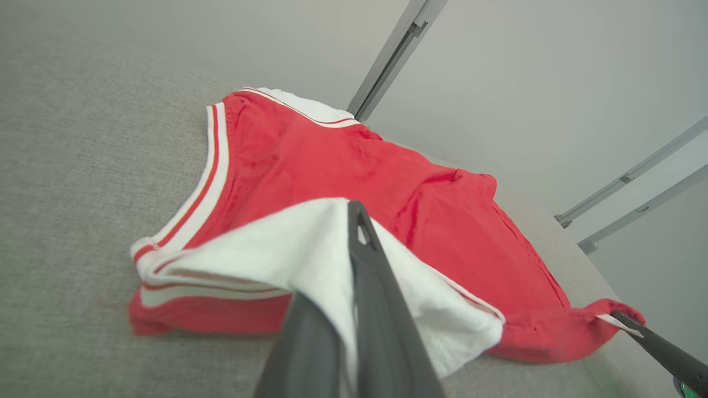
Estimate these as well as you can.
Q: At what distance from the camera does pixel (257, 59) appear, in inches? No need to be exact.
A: I'd say 23 in.
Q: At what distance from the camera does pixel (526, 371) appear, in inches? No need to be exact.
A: I'd say 9 in.
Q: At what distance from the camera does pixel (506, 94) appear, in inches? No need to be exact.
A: I'd say 28 in.
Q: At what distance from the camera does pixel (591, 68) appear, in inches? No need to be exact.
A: I'd say 27 in.
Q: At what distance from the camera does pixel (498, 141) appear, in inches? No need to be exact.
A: I'd say 33 in.
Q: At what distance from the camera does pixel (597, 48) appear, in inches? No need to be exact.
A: I'd say 25 in.
